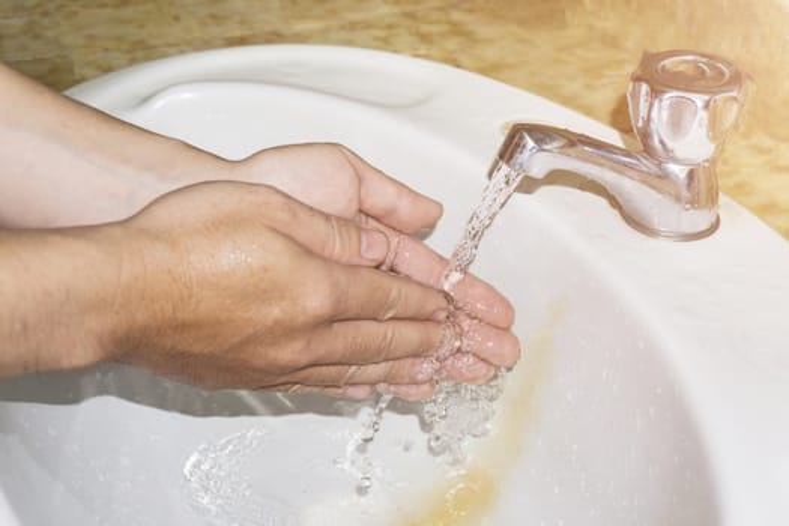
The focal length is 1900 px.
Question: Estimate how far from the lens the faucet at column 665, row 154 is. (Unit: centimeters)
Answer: 93.5 centimeters.

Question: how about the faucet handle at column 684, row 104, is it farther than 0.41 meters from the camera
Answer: Yep.

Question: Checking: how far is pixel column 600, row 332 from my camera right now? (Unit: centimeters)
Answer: 97.7 centimeters.

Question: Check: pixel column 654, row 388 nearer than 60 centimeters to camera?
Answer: Nope.

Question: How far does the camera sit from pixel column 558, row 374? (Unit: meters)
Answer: 1.019 meters.

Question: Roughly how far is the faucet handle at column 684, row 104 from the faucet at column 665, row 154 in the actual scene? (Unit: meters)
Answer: 0.039 meters.

